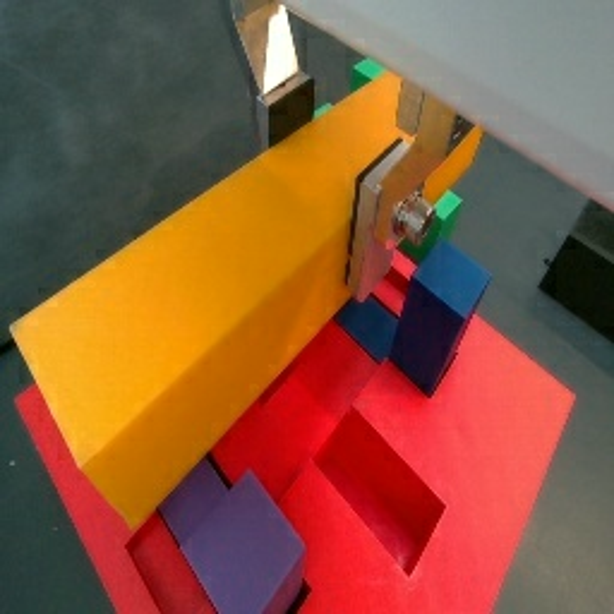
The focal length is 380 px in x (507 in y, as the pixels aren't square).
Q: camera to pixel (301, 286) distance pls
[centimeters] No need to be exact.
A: 11 cm.
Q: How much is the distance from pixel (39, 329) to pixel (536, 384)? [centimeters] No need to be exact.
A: 25 cm.
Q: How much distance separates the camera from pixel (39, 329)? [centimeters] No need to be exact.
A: 9 cm.
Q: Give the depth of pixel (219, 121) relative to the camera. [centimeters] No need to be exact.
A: 37 cm.
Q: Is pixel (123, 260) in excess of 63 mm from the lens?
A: Yes.
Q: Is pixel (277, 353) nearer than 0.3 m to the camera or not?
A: Yes.
